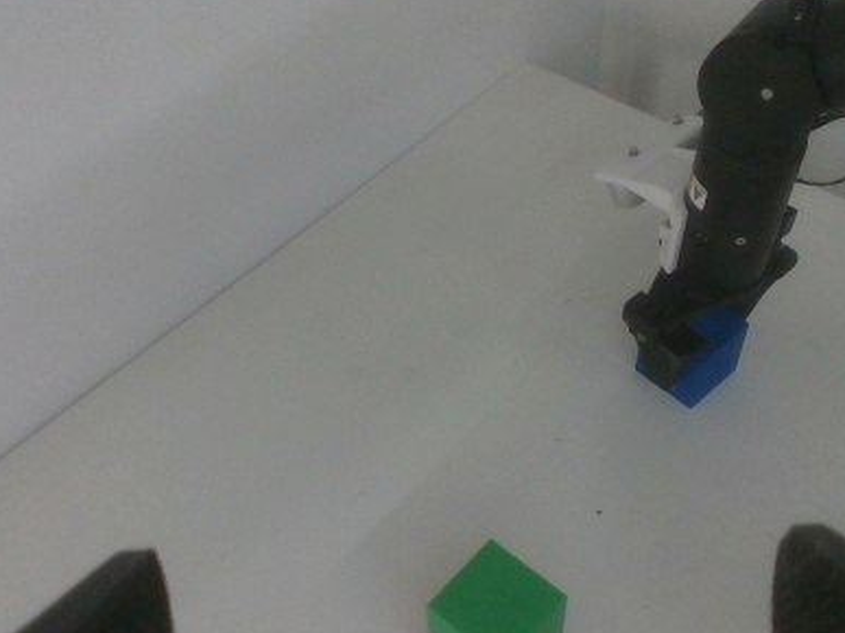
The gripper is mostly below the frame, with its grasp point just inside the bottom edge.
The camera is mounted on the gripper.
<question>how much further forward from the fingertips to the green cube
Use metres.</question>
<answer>0.300</answer>
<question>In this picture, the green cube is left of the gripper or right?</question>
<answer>right</answer>
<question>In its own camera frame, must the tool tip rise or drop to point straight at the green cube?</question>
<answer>down</answer>
